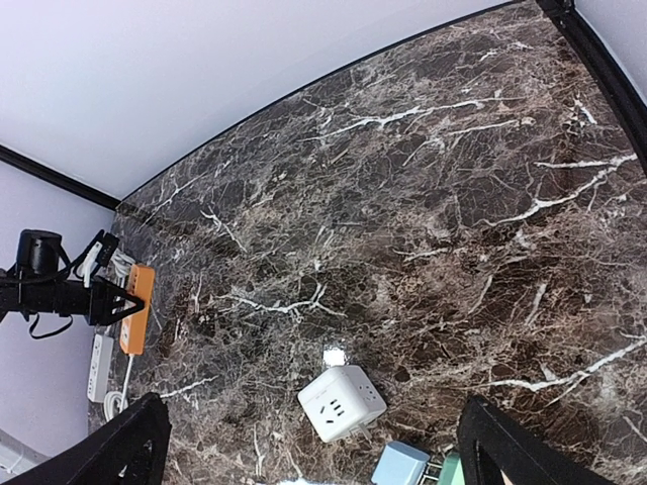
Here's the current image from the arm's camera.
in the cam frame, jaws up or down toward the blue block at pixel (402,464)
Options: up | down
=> down
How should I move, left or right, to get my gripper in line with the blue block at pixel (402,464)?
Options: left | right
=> right
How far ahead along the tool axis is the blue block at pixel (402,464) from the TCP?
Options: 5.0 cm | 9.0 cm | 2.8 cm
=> 9.0 cm
